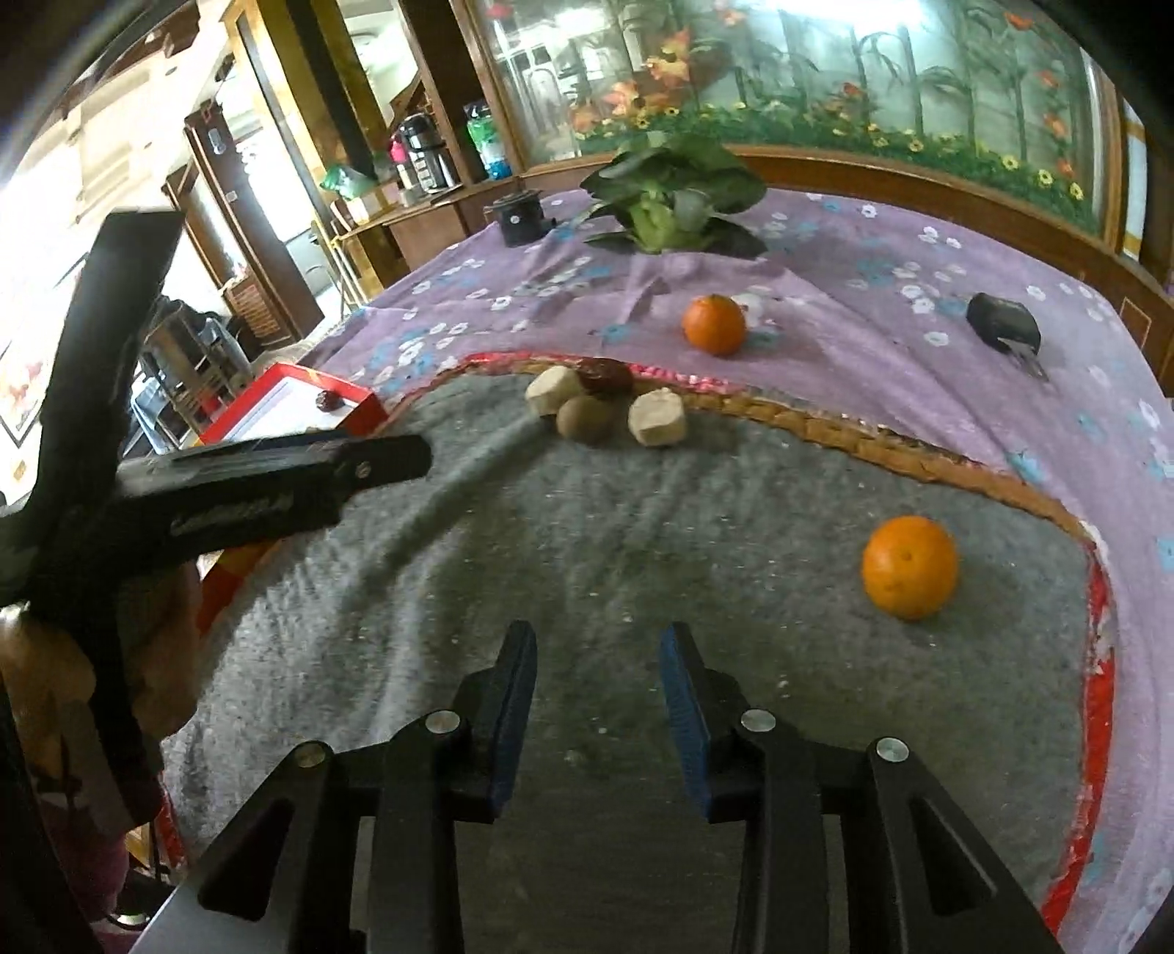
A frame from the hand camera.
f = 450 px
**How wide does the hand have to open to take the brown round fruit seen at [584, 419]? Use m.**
Roughly 0.023 m.

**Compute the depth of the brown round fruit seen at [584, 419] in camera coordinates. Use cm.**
The brown round fruit seen at [584, 419] sits about 19.7 cm away.

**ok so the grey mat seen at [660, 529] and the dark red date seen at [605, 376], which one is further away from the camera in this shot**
The dark red date is farther.

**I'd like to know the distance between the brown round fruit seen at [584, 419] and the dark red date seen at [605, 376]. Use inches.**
Close to 1.1 in.

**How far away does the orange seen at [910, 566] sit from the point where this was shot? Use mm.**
That's 112 mm.

